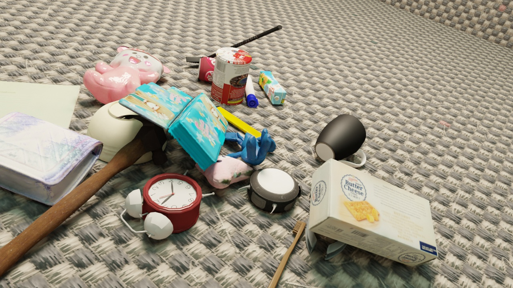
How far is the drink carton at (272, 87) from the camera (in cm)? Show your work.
Edges: (261, 70), (283, 103)
Real size parallel to the image plane ≈ 10.7 cm
Size in pixels = √((283 − 261)² + (103 − 70)²) = 40 px
Focal length ≈ 370 px
Distance = focal length × real size / size in pixels = 370 × 10.7 / 40 = 99.0 cm
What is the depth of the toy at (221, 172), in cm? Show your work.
Edges: (195, 164), (253, 171)
Real size parallel to the image plane ≈ 10.5 cm
Size in pixels = √((253 − 195)² + (171 − 164)²) = 58 px
Distance = focal length × real size / size in pixels = 370 × 10.5 / 58 = 67.0 cm
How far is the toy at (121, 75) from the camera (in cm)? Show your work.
Edges: (96, 99), (155, 57)
Real size parallel to the image plane ≈ 16.9 cm
Size in pixels = √((155 − 96)² + (99 − 57)²) = 72 px
Distance = focal length × real size / size in pixels = 370 × 16.9 / 72 = 86.8 cm
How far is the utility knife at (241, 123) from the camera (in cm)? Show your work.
Edges: (217, 107), (260, 135)
Real size parallel to the image plane ≈ 11.8 cm
Size in pixels = √((260 − 217)² + (135 − 107)²) = 51 px
Distance = focal length × real size / size in pixels = 370 × 11.8 / 51 = 85.6 cm
